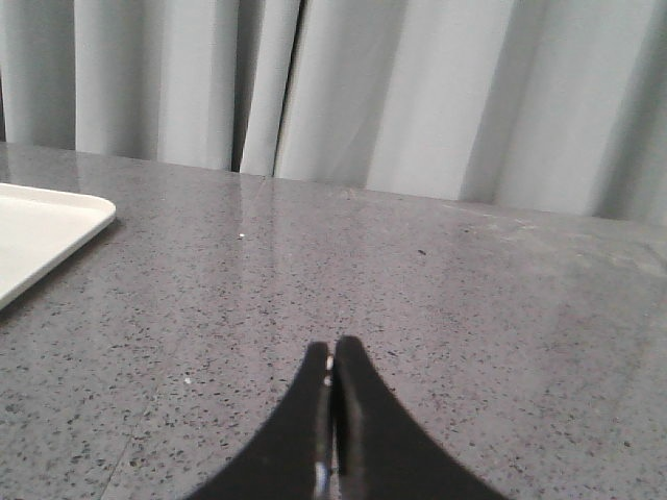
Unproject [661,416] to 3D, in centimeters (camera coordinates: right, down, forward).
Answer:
(18.3, 9.9, 28.6)

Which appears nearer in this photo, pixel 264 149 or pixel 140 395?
pixel 140 395

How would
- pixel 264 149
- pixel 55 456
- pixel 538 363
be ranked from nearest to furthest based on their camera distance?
pixel 55 456 < pixel 538 363 < pixel 264 149

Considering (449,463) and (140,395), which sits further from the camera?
(140,395)

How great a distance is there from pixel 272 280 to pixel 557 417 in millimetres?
201

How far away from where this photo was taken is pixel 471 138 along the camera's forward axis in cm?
61.9

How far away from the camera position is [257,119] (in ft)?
2.01

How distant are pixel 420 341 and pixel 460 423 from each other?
73 millimetres

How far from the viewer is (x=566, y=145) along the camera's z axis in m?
0.65

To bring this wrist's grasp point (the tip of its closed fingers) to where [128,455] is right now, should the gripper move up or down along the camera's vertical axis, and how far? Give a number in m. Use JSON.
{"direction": "down", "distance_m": 0.057}

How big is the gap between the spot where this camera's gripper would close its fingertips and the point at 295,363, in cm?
17.4

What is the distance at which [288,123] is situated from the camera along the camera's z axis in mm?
618

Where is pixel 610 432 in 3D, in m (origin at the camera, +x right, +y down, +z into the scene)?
(0.144, 0.100, 0.266)

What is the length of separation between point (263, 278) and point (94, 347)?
0.425 feet

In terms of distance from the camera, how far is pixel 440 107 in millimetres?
625

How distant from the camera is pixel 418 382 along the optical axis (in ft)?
0.93

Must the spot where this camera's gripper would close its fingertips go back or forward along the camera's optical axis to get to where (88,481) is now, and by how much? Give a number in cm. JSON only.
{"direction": "forward", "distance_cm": 8.1}

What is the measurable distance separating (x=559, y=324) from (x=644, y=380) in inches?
2.59

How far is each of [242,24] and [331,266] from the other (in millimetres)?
338

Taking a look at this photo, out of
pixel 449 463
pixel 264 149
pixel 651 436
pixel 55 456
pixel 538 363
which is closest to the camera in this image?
pixel 449 463

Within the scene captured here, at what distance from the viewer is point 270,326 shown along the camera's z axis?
12.45 inches

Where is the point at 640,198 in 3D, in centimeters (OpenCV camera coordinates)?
(40.4, -5.2, 67.6)

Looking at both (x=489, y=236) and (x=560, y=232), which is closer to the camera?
(x=489, y=236)

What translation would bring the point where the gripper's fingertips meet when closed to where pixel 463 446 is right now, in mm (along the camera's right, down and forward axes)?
(59, 66, 126)

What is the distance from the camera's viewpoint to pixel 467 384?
288 millimetres

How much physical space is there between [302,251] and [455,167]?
0.951 feet

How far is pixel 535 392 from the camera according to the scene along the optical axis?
0.953 ft
